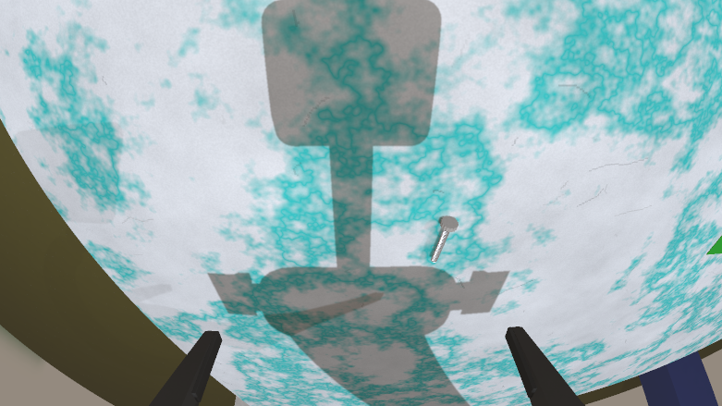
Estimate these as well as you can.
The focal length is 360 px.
Input: Does the end effector have to travel left to line up with the bolt? Answer yes or no.
Output: No.
Input: how much to move the arm left or right and up or down so it lines up with the spot at pixel <326, 184>
Roughly is fine.
Output: Left 1 inch; up 2 inches.
Input: What about the spot at pixel <383, 196>, within 1.7 inches of the jaw tips? Answer yes or no.
Output: No.
